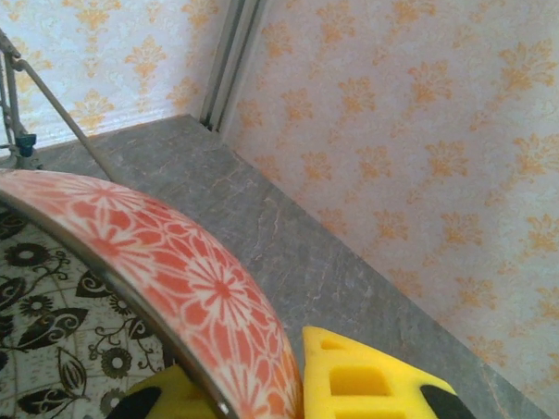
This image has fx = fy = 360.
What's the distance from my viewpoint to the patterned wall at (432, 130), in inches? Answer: 17.2 in
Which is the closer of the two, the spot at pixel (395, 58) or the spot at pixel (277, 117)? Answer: the spot at pixel (395, 58)
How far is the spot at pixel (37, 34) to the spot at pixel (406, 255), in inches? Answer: 19.9 in
